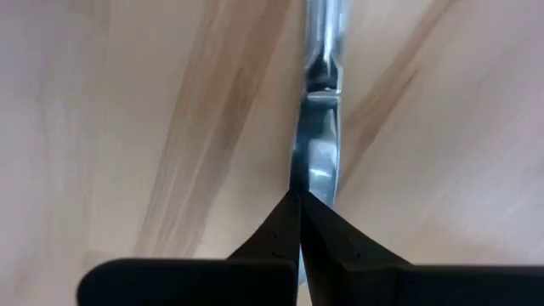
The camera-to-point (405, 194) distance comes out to 4.5 inches.
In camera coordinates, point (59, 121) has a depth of 3.4 inches.
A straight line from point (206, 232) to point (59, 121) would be 2.6 inches long.
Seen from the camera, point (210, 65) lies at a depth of 3.2 inches.
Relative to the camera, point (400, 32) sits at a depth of 3.2 inches.
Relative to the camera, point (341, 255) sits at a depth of 2.4 inches.
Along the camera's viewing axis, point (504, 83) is 3.6 inches out.
